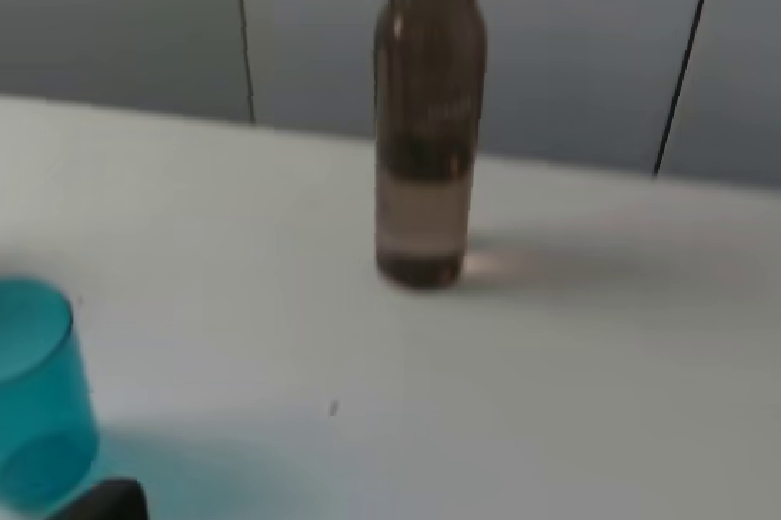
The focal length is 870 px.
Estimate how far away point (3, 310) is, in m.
0.413
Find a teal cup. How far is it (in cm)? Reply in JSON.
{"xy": [36, 390], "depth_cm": 38.3}
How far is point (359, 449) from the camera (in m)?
0.478
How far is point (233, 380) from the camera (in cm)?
50.3
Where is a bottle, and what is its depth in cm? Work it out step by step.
Position in the image: (426, 123)
Endpoints: (374, 112), (480, 112)
Span in pixels = 480 − 374 = 106 px
Physical span ≈ 6.3 cm
Depth = focal length × physical span / span in pixels = 870 × 6.3 / 106 = 51.7 cm
